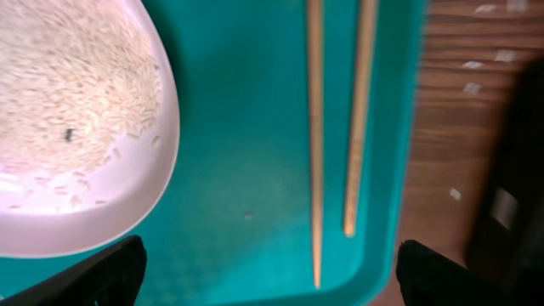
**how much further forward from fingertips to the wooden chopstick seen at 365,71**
80 mm

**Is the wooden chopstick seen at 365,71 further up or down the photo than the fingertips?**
up

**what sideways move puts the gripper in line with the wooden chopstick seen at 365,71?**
50 mm right

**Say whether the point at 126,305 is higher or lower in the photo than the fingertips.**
lower

